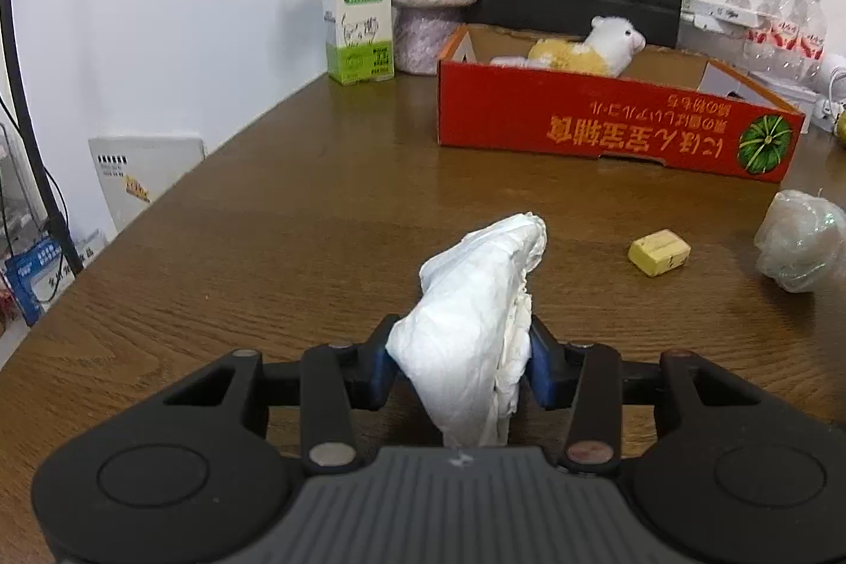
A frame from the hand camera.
Grasp planning: width of the crumpled white tissue (centimetres)? Answer: 3.6 centimeters.
Please determine how far apart the crumpled white tissue at pixel [477, 320] and the worktop at pixel [287, 237] are. In centimetres, please. Answer: 16.7 centimeters.
Which is nearer in depth, the yellow block or the plush toy? Answer: The yellow block.
What's the camera's distance to the red box (centimetres)? Answer: 33.0 centimeters.
